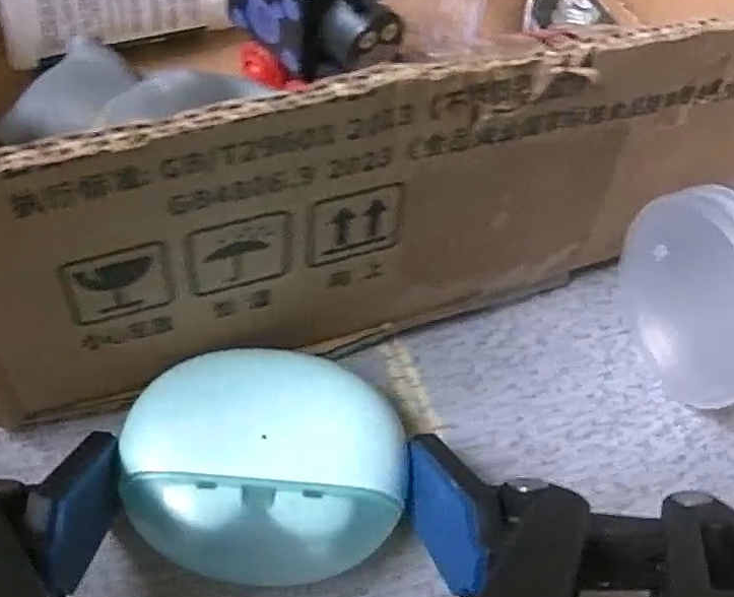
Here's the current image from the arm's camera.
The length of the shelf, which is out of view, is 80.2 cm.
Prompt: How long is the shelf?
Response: The shelf is 80.2 cm long.

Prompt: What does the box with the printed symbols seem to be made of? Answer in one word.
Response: Cardboard

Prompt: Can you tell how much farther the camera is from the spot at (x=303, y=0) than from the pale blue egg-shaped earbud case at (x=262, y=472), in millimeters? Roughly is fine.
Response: 43

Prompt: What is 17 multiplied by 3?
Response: It's 51.

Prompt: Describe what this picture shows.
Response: A gripper with blue pads holds a rounded, pale blue-green object in front of an open box with printed symbols, with a translucent, whitish round object off to the right.

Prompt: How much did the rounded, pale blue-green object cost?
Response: Can't tell from the photo.

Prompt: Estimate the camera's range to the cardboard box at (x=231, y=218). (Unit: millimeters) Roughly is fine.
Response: 135

